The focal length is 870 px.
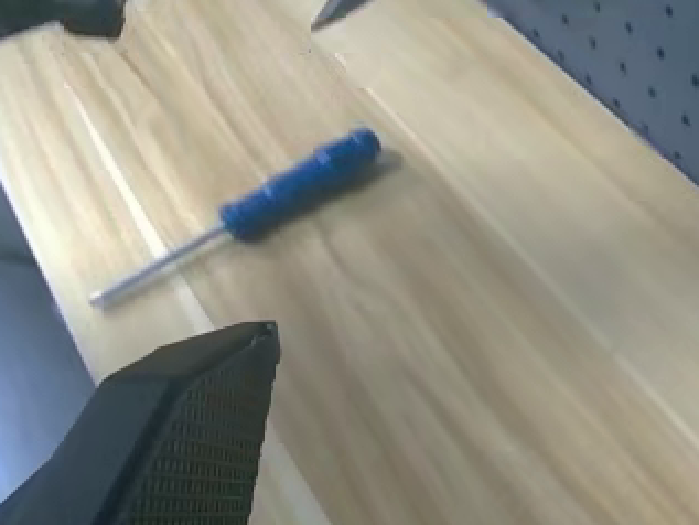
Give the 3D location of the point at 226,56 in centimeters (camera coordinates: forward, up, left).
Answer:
(52.2, 12.0, 7.0)

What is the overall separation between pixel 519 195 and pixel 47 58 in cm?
29.1

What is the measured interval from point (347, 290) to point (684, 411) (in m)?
0.157

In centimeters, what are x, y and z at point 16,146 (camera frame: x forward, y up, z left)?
(48.6, 6.1, 17.3)

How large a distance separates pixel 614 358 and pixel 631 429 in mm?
34

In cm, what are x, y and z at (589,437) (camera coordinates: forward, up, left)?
(33.9, -7.0, -9.6)

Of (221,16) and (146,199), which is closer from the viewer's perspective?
(146,199)

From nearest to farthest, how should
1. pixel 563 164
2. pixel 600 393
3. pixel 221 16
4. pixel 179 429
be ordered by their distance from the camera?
pixel 179 429, pixel 600 393, pixel 563 164, pixel 221 16

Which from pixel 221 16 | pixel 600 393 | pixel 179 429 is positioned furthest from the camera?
pixel 221 16

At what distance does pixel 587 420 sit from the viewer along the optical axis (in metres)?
0.344

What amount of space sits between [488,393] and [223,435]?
0.280m

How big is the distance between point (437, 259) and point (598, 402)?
103mm

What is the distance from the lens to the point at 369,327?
1.270 feet

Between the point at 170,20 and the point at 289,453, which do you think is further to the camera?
the point at 170,20

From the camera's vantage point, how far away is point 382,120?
47.4 centimetres

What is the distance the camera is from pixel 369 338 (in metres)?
0.384

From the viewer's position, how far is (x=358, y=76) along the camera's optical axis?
50.0cm

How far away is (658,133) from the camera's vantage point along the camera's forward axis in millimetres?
427

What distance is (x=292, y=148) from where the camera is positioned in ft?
1.530

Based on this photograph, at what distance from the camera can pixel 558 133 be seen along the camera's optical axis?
45.2 centimetres

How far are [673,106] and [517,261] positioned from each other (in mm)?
110

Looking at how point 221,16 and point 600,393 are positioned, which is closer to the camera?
point 600,393

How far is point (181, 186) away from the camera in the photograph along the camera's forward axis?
0.455 metres
